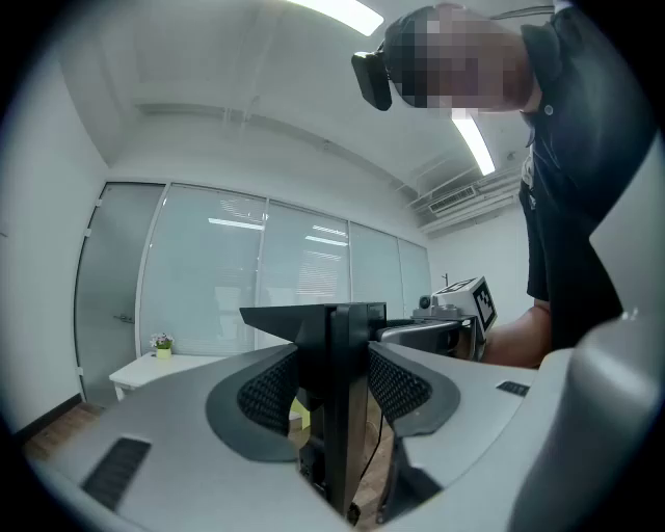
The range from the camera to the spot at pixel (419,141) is 1.76 m.
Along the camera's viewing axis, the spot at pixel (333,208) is 2.02 m out.
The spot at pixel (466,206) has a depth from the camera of 2.23 m.
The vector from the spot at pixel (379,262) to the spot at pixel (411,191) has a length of 1.97 m.
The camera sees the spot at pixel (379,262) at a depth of 2.26 m.
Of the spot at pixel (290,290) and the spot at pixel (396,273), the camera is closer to the spot at pixel (290,290).
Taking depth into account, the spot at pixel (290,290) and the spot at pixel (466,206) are 3.22 m apart.
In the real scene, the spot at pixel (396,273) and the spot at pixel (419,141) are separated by 2.07 m, point to point.
